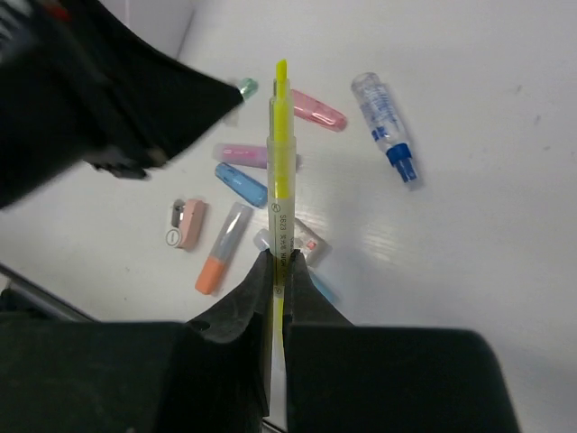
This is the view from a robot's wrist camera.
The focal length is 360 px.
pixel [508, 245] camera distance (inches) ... 12.6
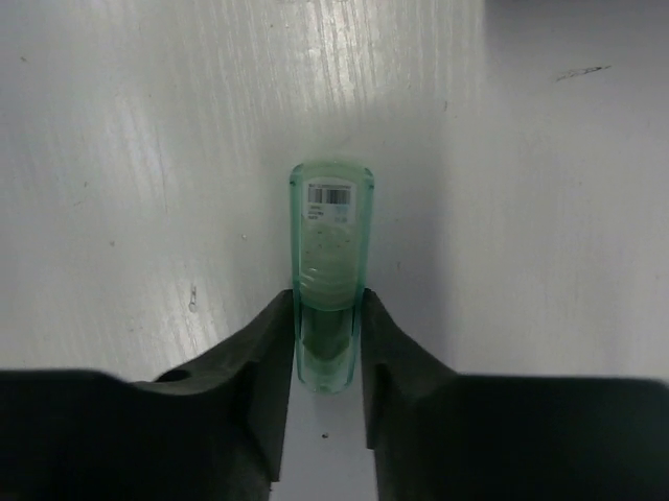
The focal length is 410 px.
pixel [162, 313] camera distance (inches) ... 6.0
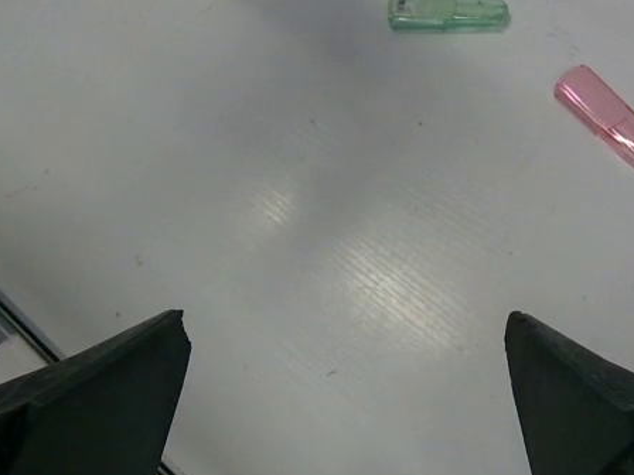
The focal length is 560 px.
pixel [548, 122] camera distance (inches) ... 14.2
